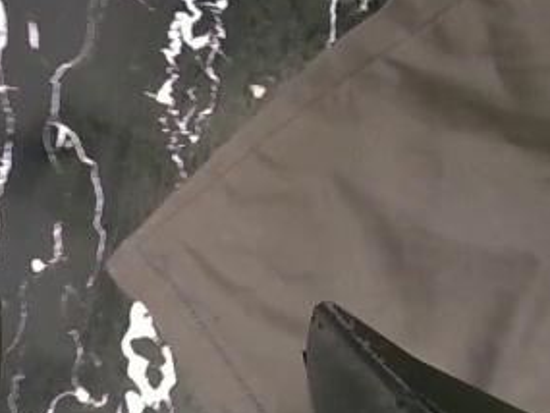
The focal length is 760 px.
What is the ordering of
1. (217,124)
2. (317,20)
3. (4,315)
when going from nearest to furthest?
(317,20) → (217,124) → (4,315)

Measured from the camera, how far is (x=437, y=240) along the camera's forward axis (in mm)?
231

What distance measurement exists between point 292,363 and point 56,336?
0.110m

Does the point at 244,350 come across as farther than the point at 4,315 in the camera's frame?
No

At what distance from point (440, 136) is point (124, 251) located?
12.3cm

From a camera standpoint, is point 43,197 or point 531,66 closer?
point 531,66

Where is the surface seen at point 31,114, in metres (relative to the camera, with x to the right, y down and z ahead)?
(-0.099, -0.038, 0.299)

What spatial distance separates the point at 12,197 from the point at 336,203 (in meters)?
0.146

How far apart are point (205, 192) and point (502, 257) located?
9.8 centimetres

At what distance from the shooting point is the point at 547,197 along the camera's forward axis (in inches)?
8.60

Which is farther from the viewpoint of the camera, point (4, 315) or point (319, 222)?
point (4, 315)

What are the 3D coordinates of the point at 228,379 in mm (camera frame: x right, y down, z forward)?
(-17, 62, 272)

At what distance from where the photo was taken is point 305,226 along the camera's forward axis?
0.249 m

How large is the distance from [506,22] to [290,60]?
6.6 centimetres

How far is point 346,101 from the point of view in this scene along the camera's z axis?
23.5cm

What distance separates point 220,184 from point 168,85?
4.1 cm

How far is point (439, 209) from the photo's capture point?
0.752 ft

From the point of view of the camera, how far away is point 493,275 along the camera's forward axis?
0.746 feet

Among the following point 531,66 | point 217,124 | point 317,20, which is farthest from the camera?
point 217,124

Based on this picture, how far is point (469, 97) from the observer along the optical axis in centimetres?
22.1

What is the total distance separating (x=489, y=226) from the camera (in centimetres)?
22.5

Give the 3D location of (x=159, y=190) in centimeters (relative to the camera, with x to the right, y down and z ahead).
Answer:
(-4.3, -0.6, 27.7)

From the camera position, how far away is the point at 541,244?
0.725ft
